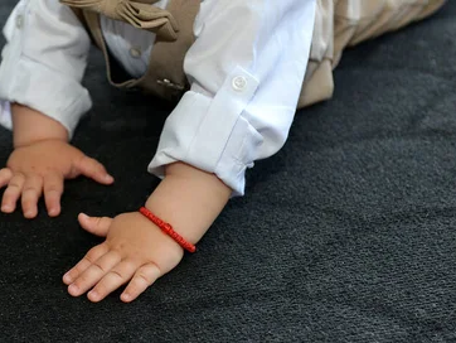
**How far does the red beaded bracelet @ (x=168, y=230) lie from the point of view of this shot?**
0.799 m.

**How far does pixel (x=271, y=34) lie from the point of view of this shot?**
0.826 m.

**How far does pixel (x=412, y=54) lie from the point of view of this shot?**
1.025 m.

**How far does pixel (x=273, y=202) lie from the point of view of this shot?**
0.853 m.

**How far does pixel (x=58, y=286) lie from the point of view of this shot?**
0.789 m.

